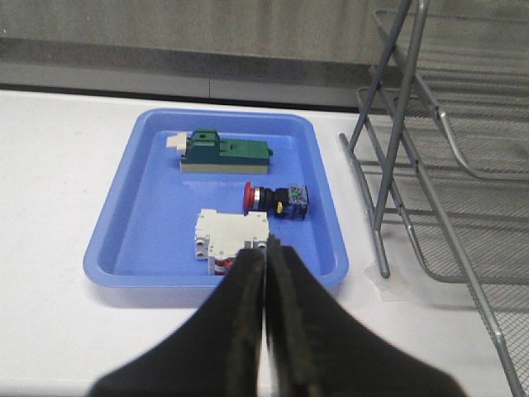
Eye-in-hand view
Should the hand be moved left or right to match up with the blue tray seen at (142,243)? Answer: left
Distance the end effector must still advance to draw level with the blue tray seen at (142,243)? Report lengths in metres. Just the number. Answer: 0.297
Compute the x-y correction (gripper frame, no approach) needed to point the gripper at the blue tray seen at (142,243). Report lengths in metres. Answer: 0.129 to the left, 0.147 down
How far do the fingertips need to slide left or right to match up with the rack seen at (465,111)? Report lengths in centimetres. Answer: 22.9 to the right
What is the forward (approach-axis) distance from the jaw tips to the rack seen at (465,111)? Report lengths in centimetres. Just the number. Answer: 35.6
